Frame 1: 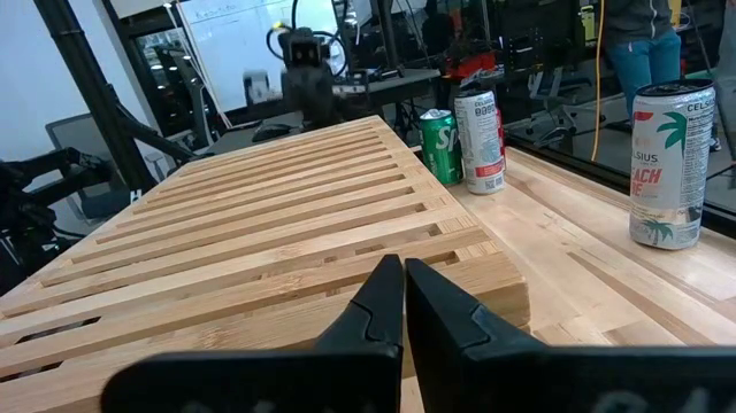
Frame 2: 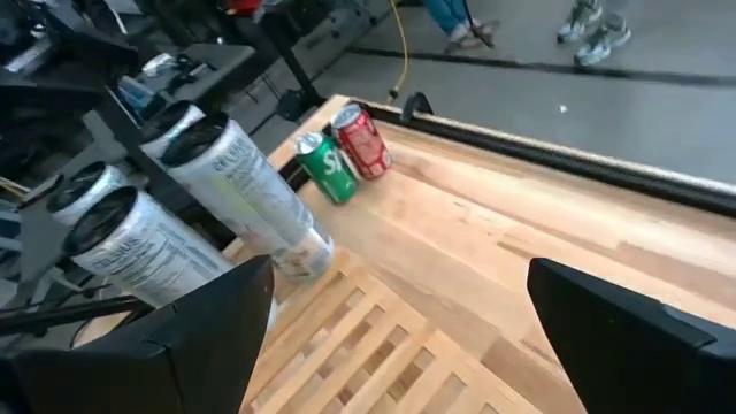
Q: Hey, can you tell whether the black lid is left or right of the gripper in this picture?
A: Left.
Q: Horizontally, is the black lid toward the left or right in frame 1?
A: Right.
